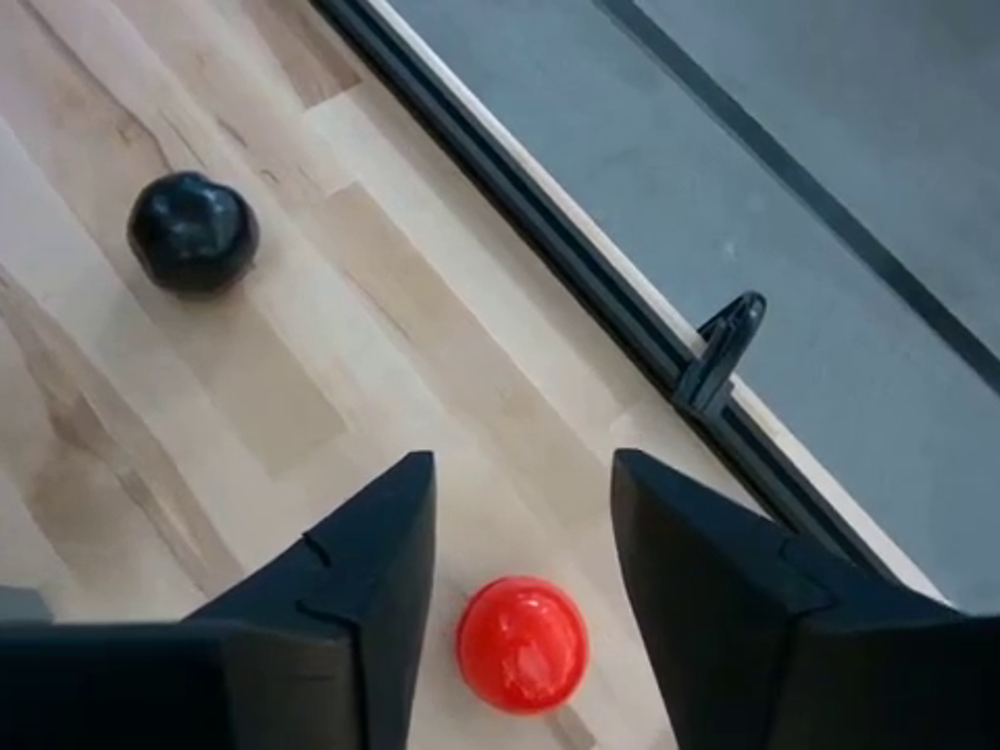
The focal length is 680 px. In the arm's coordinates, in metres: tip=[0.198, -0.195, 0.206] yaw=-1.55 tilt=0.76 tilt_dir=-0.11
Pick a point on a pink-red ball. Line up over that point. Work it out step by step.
Pink-red ball: pixel (521, 642)
Spot straight below the gripper: (435, 594)
Error right in the picture ≈ 0.032 m
Error up in the picture ≈ -0.021 m
Picture right, in the arm's axes = (cos(yaw), sin(yaw)) = (cos(-1.55), sin(-1.55)) = (0.021, -1.000)
Picture up, in the arm's axes = (-sin(yaw), cos(yaw)) = (1.000, 0.021)
Move = error right · picture right + error up · picture up = 0.032 · (0.021, -1.000) + (-0.021) · (1.000, 0.021) = (-0.020, -0.032) m
Goal = tip + move = (0.198, -0.195) + (-0.020, -0.032) = (0.178, -0.227) m
Distance to move = √((-0.020)² + (-0.032)²) = 0.038 m
Lined up before moving (within 0.02 m)? 0.038 ≥ 0.02, so no
